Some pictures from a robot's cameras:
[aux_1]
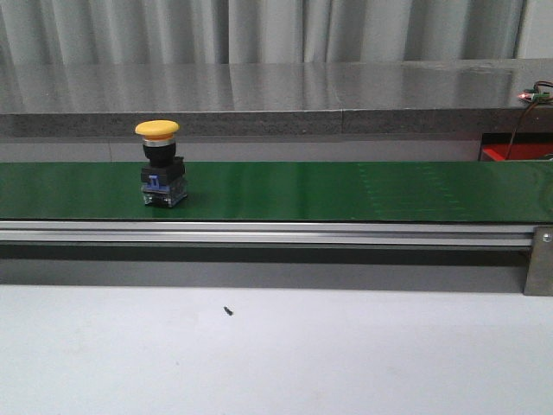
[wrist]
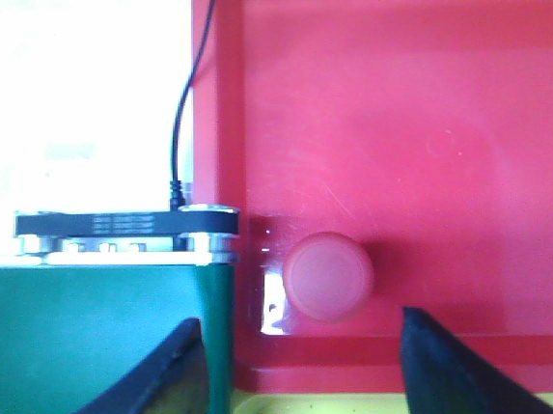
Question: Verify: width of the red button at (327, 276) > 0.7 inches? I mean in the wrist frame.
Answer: yes

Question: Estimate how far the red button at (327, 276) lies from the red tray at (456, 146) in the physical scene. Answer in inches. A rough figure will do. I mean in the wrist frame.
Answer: 5 inches

